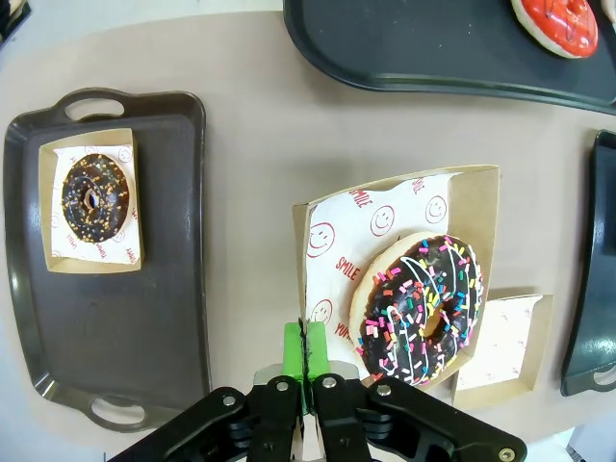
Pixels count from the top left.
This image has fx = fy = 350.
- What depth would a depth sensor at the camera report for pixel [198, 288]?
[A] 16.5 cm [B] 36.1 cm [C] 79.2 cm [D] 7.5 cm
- [B] 36.1 cm
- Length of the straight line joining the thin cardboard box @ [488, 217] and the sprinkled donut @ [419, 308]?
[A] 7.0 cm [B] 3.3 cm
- [A] 7.0 cm
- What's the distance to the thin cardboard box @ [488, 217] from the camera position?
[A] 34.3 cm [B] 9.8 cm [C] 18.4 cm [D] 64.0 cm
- [C] 18.4 cm
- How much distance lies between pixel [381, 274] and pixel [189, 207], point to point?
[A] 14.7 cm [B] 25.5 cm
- [B] 25.5 cm
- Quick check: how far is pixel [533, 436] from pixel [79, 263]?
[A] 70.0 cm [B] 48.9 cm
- [A] 70.0 cm
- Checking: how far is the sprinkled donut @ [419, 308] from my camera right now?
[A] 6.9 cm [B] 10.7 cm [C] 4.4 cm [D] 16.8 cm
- [D] 16.8 cm
